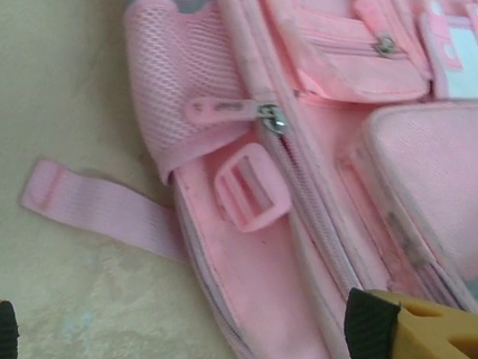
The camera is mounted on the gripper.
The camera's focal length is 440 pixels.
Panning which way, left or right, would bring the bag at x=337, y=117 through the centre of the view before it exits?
Right

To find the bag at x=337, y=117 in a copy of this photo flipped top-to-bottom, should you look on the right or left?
Right

